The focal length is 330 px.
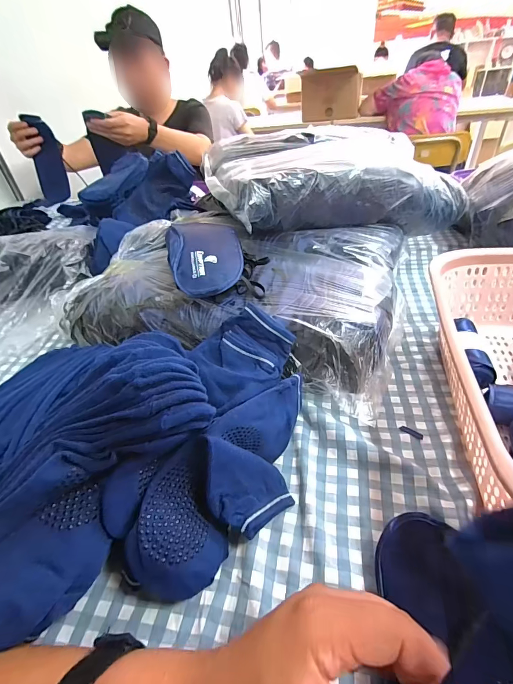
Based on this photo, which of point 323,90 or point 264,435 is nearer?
point 264,435

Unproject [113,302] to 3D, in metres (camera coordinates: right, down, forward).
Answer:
(-0.189, -0.052, 0.440)

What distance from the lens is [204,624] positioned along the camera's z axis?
237 millimetres

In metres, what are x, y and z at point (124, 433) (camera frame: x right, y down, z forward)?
(-0.088, 0.061, 0.220)

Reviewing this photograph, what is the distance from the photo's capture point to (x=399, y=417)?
362mm

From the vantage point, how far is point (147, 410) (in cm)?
21.6

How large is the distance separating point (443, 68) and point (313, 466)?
259.9 cm

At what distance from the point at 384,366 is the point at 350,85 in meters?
2.478

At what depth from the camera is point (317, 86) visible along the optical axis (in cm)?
218.0

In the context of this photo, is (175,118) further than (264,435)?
Yes

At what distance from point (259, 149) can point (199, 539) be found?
647 millimetres

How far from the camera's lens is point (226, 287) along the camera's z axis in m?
0.392

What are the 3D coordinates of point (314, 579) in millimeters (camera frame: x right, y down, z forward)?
(45, 185, 251)

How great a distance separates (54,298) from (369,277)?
1.552 feet

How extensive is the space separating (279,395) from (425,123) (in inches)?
93.17

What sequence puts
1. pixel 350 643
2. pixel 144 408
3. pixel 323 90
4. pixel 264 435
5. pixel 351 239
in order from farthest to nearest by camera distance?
pixel 323 90
pixel 351 239
pixel 264 435
pixel 144 408
pixel 350 643

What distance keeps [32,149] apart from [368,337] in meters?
1.085

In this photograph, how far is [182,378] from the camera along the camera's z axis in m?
0.246

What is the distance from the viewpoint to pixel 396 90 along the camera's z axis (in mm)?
2081

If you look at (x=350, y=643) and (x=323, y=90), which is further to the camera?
(x=323, y=90)

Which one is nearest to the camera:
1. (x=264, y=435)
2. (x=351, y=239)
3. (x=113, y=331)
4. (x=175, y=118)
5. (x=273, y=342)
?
(x=264, y=435)

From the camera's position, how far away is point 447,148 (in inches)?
71.02

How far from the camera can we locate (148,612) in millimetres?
246
